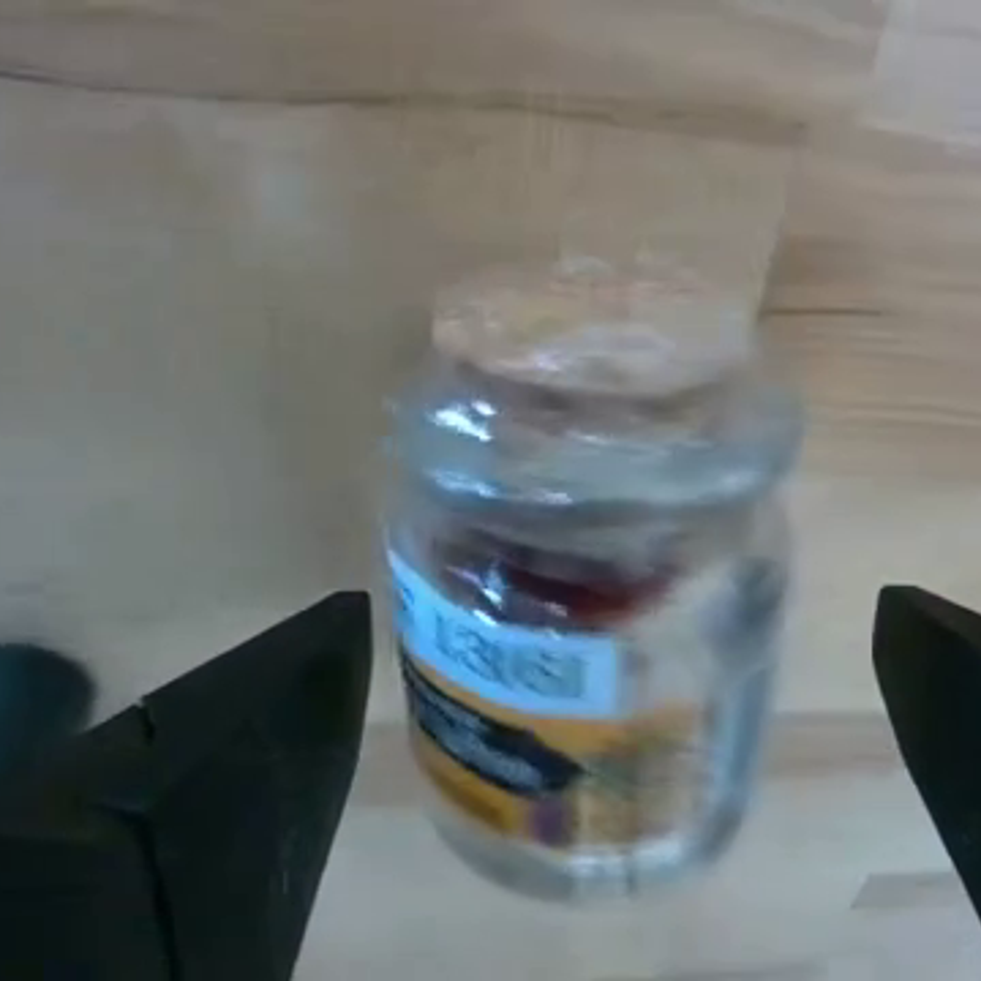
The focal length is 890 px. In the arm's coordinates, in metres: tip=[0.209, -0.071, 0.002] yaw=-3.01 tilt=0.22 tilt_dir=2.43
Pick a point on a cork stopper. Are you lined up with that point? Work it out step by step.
Cork stopper: pixel (581, 325)
Where the gripper would land: (647, 633)
Error right in the image ~ -0.006 m
Error up in the image ~ 0.035 m
Image right, in the arm's axes = (cos(yaw), sin(yaw)) = (cos(-3.01), sin(-3.01)) = (-0.991, -0.131)
Image up, in the arm's axes = (-sin(yaw), cos(yaw)) = (0.131, -0.991)
Move = error right * image right + error up * image up = -0.006 * (-0.991, -0.131) + 0.035 * (0.131, -0.991) = (0.011, -0.034) m
Goal = tip + move = (0.209, -0.071) + (0.011, -0.034) = (0.220, -0.105) m
Distance to move = sqrt(0.011**2 + (-0.034)**2) = 0.036 m
Lined up (within 0.02 m)? 0.036 >= 0.02, so no
